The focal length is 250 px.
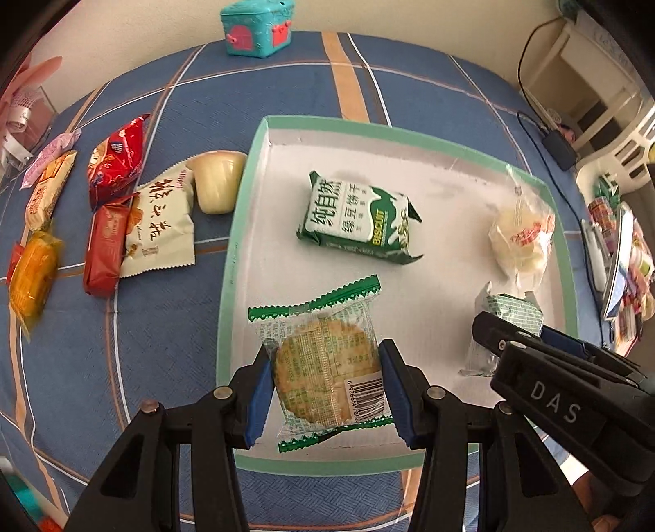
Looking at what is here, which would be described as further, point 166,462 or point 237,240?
point 237,240

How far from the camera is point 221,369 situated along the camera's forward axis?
115 mm

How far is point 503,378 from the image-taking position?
0.070 m

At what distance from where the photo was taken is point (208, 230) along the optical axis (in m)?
0.159

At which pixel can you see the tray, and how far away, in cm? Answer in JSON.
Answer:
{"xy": [437, 300], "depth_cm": 16.3}

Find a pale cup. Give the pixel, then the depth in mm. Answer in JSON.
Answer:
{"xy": [215, 182], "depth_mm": 141}

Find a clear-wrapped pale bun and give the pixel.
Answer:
(522, 242)

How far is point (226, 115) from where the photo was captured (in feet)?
0.605

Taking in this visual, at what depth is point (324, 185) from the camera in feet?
0.479

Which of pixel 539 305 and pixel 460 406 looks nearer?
pixel 460 406

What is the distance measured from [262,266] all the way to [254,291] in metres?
0.017

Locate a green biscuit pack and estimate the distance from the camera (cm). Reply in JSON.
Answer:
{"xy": [360, 216], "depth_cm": 14.2}

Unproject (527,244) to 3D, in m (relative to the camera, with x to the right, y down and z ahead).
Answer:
(0.138, -0.025, 0.131)

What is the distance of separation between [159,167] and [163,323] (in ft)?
0.447

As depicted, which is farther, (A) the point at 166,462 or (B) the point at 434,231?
(B) the point at 434,231

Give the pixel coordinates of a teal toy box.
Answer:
[257, 27]

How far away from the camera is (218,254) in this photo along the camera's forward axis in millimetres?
156

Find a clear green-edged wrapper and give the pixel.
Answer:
[325, 360]

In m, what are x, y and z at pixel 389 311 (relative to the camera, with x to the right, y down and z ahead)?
(0.040, 0.019, 0.157)

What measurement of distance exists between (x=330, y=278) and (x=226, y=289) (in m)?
0.065

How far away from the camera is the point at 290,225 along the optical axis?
0.164 m

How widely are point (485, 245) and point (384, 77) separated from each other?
0.225 m

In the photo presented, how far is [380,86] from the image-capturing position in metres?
0.213
